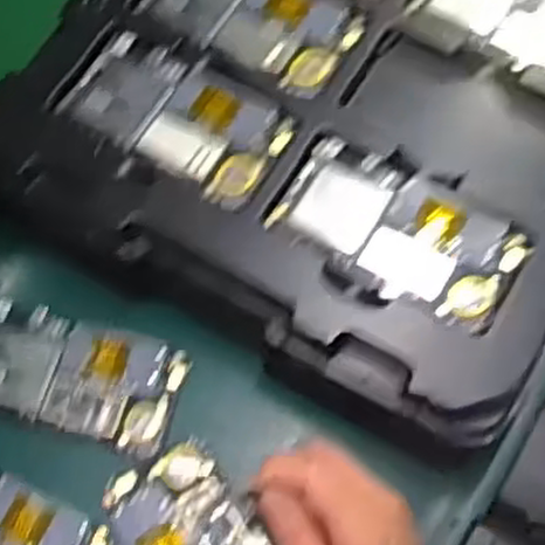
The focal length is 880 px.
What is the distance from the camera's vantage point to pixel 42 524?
1.530 feet

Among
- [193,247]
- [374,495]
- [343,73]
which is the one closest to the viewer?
[374,495]

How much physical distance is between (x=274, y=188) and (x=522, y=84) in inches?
6.22

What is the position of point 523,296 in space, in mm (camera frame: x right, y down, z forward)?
(130, 13, 470)

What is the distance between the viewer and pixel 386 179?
0.490 metres

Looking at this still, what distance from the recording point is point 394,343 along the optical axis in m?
0.447

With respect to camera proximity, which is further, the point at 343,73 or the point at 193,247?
the point at 343,73

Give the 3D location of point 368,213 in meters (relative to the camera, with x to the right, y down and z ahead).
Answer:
(0.051, -0.031, 0.481)

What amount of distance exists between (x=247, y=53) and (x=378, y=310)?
0.176m

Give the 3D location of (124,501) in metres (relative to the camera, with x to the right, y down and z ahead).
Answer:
(-0.083, 0.128, 0.477)

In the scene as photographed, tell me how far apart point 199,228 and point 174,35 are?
12.8 cm

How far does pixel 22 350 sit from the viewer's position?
0.508 meters

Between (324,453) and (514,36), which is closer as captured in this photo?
(324,453)

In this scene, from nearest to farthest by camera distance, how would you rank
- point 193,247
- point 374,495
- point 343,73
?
point 374,495
point 193,247
point 343,73

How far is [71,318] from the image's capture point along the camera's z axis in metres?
0.516

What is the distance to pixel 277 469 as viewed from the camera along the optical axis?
15.96 inches

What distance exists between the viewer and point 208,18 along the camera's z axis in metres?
0.530

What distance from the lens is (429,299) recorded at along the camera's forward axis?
1.518 ft

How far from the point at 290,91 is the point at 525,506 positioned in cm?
36.1

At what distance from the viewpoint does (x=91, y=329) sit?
514mm

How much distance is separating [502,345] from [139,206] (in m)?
0.204

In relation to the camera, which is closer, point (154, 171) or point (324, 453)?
point (324, 453)

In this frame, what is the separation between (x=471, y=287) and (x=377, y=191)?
0.239 ft
